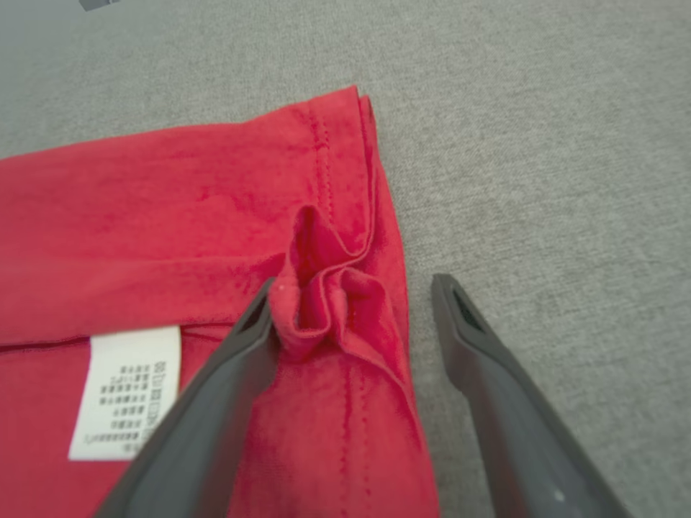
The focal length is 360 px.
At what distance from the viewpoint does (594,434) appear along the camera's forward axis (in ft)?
0.257

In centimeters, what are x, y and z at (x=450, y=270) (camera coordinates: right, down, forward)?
(3.0, 0.3, 10.0)

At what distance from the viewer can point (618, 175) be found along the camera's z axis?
0.108 meters

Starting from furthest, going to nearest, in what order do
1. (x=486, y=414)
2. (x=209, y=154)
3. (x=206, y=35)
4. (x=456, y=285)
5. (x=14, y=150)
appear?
(x=206, y=35) → (x=14, y=150) → (x=209, y=154) → (x=456, y=285) → (x=486, y=414)

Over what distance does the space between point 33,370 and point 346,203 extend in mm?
106

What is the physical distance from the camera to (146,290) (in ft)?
0.341

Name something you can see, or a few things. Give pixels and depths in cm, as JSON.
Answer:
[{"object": "white care label", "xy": [127, 392], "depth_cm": 9.3}]

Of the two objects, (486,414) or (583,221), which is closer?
(486,414)

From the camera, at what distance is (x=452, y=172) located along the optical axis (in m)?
0.117

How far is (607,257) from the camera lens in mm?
96

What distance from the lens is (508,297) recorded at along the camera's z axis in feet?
0.311

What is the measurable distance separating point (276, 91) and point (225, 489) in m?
0.144

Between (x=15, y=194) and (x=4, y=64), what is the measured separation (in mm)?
178

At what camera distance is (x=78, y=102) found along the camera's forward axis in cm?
17.4

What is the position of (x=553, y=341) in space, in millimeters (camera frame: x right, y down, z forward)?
(52, 21, 89)

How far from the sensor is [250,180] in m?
0.119

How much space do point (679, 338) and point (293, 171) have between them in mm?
116

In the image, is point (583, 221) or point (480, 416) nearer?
point (480, 416)
